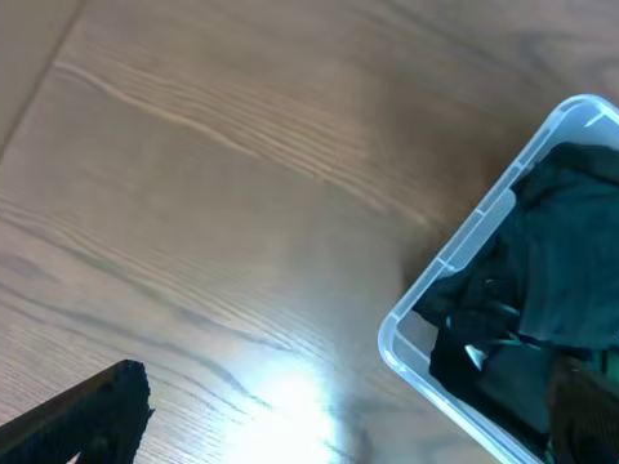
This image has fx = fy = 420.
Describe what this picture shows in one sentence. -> A translucent plastic bin holding dark fabric-like items sits on a brown wood-grain surface, with dark gripper tips at the lower edge of the view.
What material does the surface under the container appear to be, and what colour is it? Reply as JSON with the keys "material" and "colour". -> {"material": "wood", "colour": "brown"}
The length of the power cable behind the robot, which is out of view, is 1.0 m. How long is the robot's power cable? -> The power cable is 1.0 m long.
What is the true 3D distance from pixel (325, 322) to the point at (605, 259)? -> 27 cm
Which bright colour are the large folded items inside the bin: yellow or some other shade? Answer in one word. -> Dark
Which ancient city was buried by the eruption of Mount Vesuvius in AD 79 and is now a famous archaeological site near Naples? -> Pompeii was buried by that eruption of Mount Vesuvius.
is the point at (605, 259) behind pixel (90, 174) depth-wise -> no
